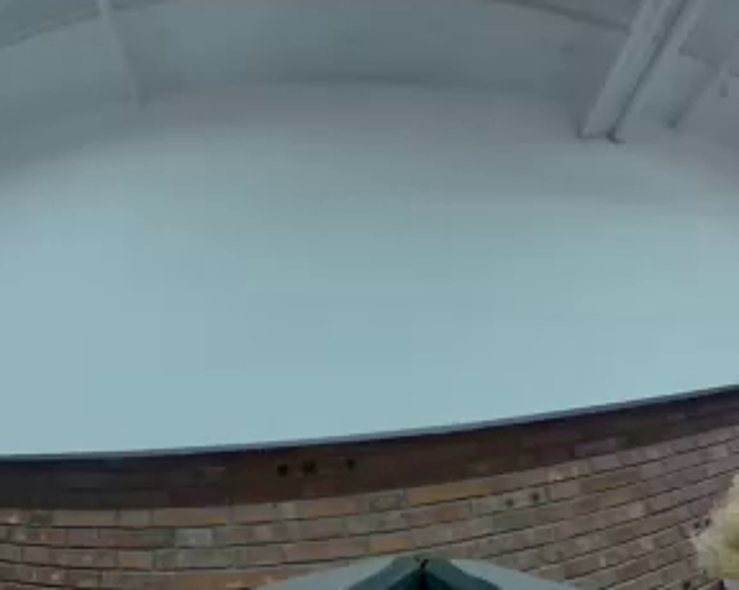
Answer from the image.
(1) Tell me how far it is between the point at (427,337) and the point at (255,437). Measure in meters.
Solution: 0.542
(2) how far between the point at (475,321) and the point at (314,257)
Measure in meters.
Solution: 0.537
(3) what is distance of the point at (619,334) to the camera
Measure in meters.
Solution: 1.139
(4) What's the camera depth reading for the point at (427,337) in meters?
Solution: 1.094
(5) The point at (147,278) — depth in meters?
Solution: 1.171
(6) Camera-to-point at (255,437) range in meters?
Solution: 0.916
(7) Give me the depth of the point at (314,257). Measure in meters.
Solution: 1.232
